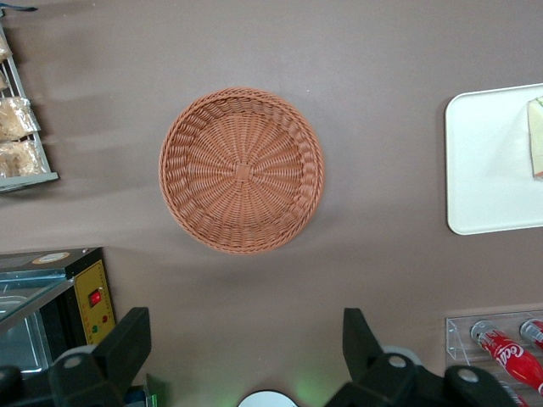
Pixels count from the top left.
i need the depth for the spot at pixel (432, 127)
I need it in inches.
Around 23.9in
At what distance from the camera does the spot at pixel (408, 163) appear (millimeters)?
Around 621mm
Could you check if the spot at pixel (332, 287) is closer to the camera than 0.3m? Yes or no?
No
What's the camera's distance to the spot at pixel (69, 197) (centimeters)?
Around 65.0cm
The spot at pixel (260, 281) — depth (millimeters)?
Around 675mm
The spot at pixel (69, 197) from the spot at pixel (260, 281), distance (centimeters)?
Around 41.6cm
